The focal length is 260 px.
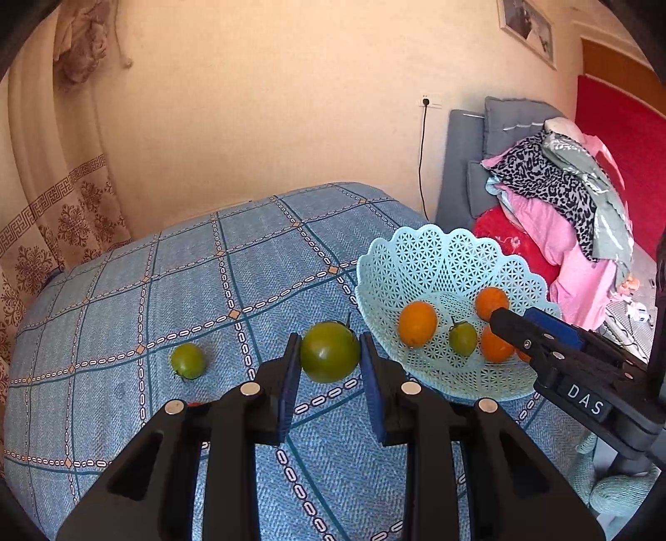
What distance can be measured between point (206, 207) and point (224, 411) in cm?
111.0

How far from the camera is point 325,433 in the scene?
17.5cm

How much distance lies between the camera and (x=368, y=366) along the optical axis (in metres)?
0.097

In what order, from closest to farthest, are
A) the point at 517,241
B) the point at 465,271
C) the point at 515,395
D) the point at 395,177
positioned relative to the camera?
the point at 515,395 < the point at 465,271 < the point at 517,241 < the point at 395,177

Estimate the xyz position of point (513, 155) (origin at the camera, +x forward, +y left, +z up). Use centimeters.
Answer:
(103.1, -101.0, 66.2)

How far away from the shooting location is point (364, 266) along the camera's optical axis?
0.776 feet

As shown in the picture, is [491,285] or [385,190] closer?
[491,285]

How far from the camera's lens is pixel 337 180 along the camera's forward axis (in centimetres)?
117.1

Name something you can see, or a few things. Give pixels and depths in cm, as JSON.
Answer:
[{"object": "light-blue lattice basket", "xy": [421, 249], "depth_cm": 28.6}, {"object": "small green tomato", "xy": [463, 338], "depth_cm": 19.9}, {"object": "large green tomato", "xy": [329, 352], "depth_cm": 10.8}, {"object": "blue checked cloth", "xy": [187, 283], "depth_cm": 30.4}]

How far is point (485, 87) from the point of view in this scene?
3.502ft

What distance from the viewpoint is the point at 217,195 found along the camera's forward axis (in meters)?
0.985

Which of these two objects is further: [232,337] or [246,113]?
[246,113]

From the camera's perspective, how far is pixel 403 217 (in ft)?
1.314

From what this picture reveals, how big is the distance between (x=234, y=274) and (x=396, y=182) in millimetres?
1209

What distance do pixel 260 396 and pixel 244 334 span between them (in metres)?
0.190

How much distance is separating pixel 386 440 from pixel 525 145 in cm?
163.4

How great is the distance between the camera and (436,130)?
1177mm

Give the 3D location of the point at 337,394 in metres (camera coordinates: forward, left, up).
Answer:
(0.200, -0.006, -0.101)
